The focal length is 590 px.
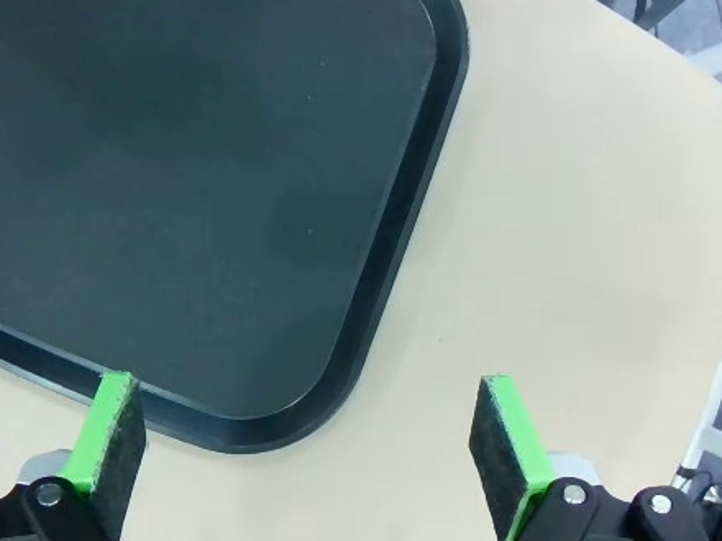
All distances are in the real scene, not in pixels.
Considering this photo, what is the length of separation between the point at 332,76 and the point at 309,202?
63 millimetres

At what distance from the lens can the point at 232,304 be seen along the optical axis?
0.914ft

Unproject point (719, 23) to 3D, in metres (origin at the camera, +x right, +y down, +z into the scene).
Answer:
(0.937, -0.614, 1.238)

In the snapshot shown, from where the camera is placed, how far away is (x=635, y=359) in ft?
1.065

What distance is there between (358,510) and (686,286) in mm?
234

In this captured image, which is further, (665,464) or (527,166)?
(665,464)

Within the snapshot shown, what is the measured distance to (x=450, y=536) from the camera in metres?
0.313

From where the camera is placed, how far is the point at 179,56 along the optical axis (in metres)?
0.265

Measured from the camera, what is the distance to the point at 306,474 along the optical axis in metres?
0.295

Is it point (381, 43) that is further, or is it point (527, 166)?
point (527, 166)

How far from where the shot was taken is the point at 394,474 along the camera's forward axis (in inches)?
11.96

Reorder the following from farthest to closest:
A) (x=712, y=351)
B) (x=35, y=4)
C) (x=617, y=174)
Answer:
(x=712, y=351)
(x=617, y=174)
(x=35, y=4)

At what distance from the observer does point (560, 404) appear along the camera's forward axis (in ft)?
1.041

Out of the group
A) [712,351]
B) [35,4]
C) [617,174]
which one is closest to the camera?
[35,4]

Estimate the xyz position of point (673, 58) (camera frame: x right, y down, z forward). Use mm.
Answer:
(196, -127, 316)

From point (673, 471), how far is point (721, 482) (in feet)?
4.404

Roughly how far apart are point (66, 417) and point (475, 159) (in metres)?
0.248

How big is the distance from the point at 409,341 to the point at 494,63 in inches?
5.99

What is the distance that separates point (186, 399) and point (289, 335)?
0.199ft

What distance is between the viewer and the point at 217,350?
27.9 centimetres

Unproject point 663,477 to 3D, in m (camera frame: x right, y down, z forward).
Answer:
(0.198, 0.136, 0.337)

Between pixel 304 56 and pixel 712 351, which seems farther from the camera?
pixel 712 351

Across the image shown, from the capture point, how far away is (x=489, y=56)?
294mm
